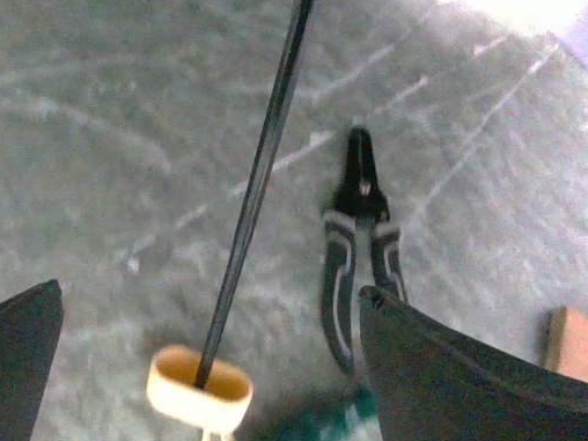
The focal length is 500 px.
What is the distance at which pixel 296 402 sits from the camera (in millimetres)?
294

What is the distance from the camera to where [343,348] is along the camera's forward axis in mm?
313

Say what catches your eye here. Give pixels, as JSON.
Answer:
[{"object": "thin dark shaft", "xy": [271, 144]}]

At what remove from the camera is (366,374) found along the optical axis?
0.31m

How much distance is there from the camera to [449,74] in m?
0.45

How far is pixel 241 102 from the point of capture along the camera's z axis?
362 mm

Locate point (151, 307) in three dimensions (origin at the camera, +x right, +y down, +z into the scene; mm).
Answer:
(-84, 51, 285)

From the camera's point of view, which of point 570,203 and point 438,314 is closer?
point 438,314

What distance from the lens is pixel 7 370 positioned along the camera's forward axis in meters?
0.11

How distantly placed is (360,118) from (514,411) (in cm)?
33.9

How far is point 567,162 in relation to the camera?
1.480ft

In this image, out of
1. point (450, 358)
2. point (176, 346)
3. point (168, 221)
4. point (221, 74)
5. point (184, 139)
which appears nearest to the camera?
point (450, 358)

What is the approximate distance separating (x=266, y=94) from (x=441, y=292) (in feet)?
0.61

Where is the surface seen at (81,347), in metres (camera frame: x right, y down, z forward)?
(-0.117, 0.070, 0.262)

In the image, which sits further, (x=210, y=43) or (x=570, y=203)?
(x=570, y=203)

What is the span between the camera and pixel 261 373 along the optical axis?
11.54 inches

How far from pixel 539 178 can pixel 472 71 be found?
4.22 inches

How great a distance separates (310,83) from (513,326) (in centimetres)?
22.7
